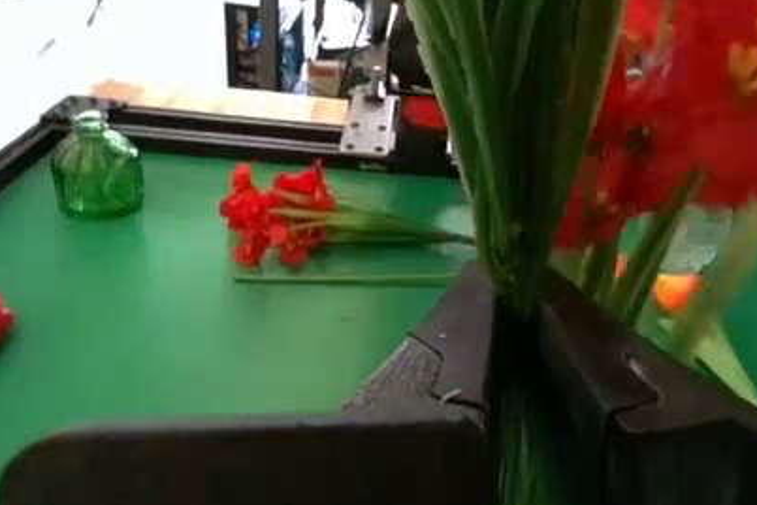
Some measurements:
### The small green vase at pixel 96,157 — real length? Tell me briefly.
Looks like 8.7 cm.

